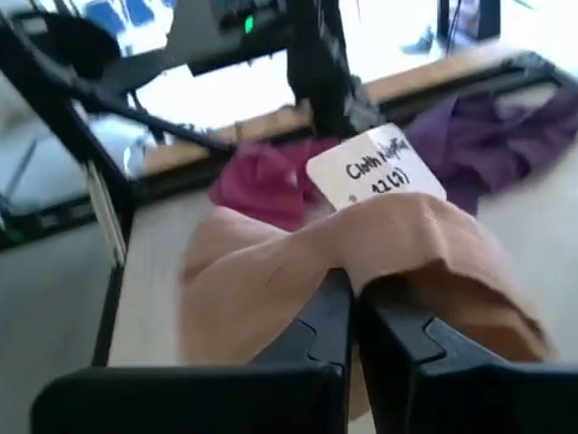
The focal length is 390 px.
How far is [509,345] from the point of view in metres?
0.096

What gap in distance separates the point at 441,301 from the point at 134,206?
25.62 inches

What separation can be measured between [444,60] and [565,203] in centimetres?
39.6

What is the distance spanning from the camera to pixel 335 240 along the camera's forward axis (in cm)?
11.3

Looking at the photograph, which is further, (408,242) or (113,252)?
(113,252)

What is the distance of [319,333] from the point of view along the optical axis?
2.67 inches

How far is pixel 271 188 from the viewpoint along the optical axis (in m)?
0.549

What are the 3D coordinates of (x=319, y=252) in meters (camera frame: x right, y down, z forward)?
(0.009, 0.011, 0.116)

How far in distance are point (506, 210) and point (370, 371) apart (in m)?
0.468

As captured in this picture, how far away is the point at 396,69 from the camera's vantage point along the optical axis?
0.758 m

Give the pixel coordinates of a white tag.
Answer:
(375, 169)

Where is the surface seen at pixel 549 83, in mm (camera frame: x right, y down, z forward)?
(431, -220, 612)

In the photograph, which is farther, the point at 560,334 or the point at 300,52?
the point at 300,52

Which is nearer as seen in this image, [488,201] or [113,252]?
[488,201]

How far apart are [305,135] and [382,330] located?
65.0 centimetres

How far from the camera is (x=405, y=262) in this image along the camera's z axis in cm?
9.3

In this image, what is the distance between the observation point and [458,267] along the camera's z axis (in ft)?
0.303

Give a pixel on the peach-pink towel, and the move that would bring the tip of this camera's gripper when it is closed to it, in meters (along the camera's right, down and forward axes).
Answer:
(410, 241), offset (0.013, -0.013, -0.011)

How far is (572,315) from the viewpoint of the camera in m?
0.368
